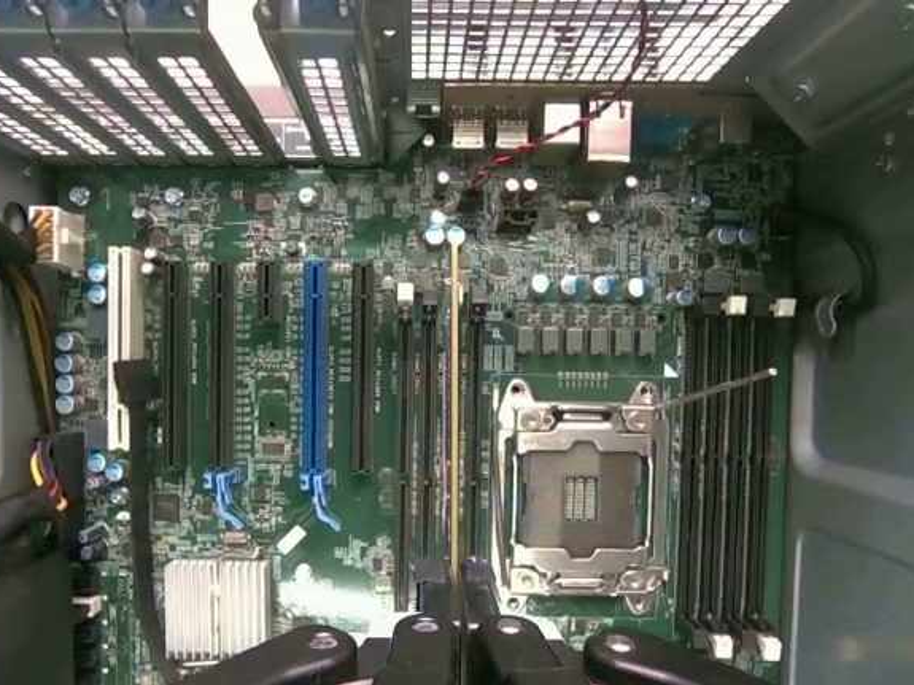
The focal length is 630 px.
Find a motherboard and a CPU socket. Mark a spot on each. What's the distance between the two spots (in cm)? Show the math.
Motherboard: pixel (417, 364), depth ≈ 27.3 cm
CPU socket: pixel (582, 468), depth ≈ 27.3 cm
Difference across the image ≈ 8.5 cm
Depth difference = 27.3 − 27.3 = 0.0 cm
Straight-line distance = √(difference across the image² + depth difference²) = √(8.5² + 0.0²) = 8.5 cm
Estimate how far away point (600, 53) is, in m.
0.213
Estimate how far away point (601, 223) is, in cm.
27.1
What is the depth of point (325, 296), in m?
0.268
